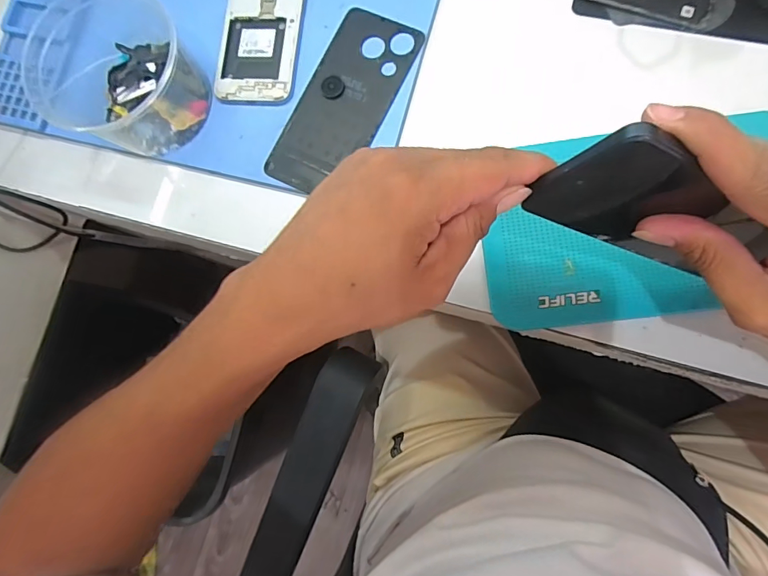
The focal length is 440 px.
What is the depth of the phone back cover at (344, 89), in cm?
36.0
